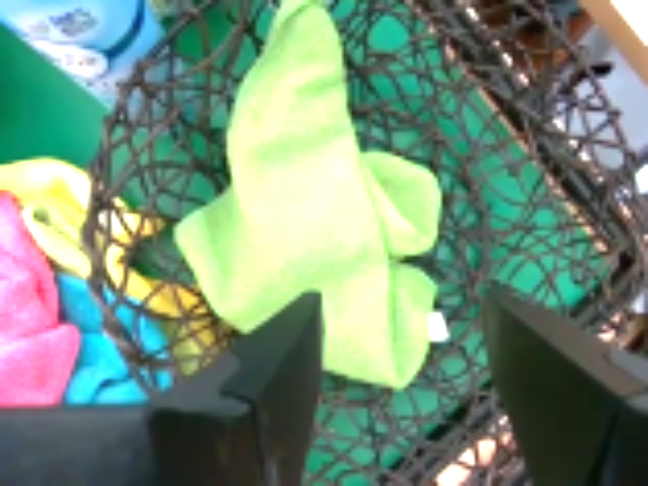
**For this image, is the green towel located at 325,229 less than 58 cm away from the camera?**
Yep

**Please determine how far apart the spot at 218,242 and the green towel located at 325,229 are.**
About 7.6 cm

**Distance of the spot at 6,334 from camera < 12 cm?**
Nope

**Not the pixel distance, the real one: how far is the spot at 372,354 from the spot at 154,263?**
About 16.0 cm

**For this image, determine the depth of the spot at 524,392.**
About 8.2 cm

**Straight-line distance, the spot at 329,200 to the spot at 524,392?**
About 19.2 cm

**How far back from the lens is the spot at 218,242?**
About 29.3 cm

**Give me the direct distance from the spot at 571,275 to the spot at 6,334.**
About 38.7 cm

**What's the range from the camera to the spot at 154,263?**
About 31.4 cm

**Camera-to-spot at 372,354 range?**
About 26.7 cm

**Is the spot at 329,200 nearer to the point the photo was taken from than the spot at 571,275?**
Yep

